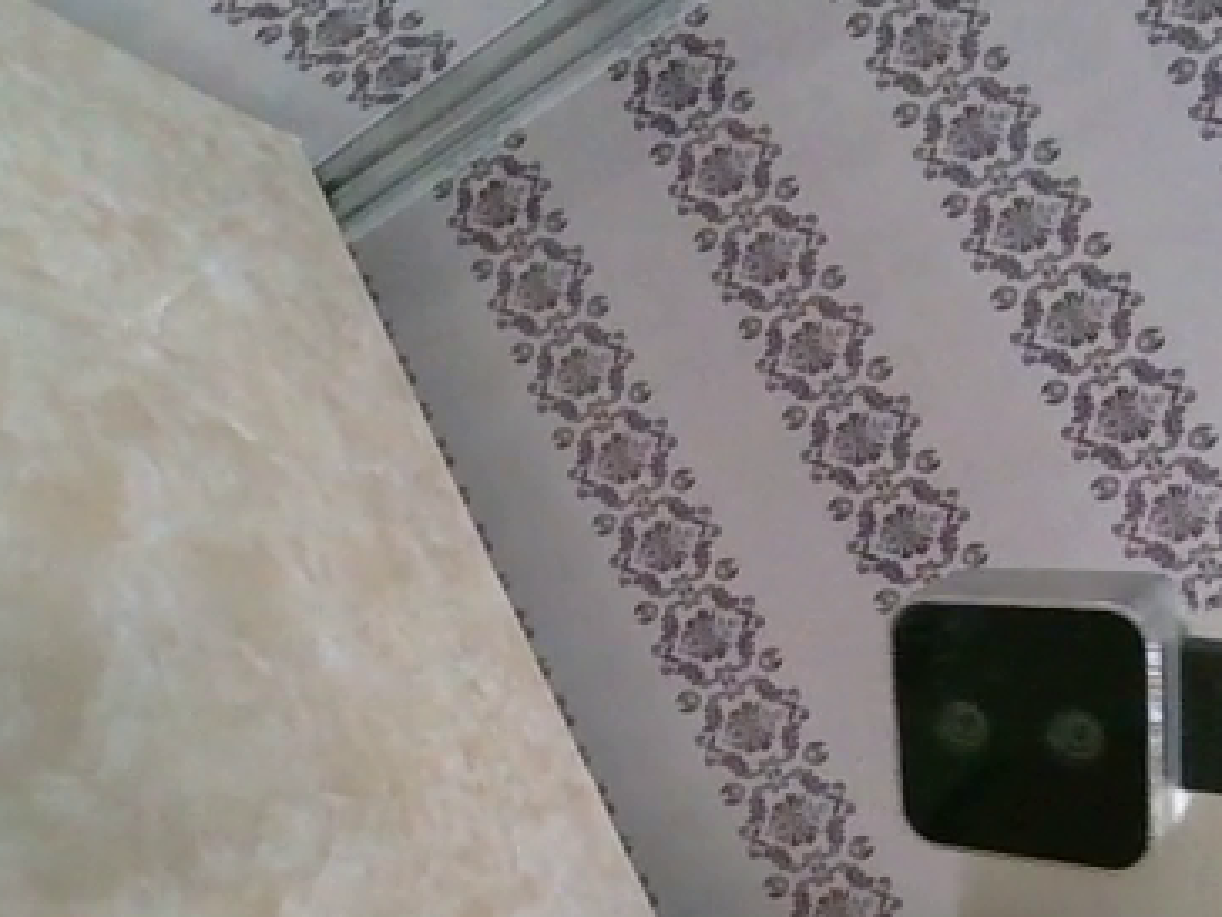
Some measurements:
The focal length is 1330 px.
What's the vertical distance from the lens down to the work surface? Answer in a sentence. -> It's 30 cm up.
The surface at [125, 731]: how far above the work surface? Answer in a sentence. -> It's 0 cm up.
